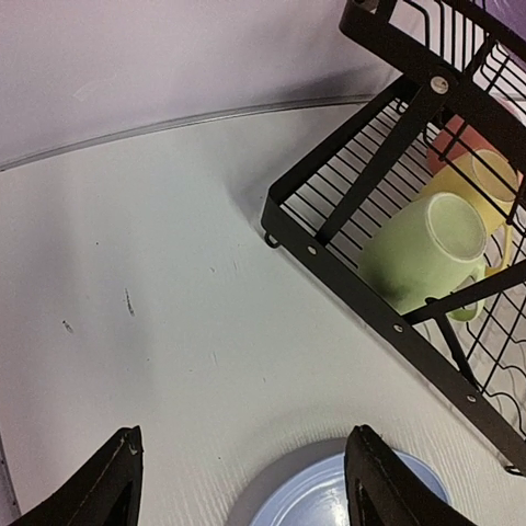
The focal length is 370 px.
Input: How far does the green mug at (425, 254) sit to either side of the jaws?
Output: Right: 13 centimeters
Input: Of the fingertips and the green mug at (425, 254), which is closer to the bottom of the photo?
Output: The fingertips
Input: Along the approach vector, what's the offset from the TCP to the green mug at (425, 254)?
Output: 16 centimeters
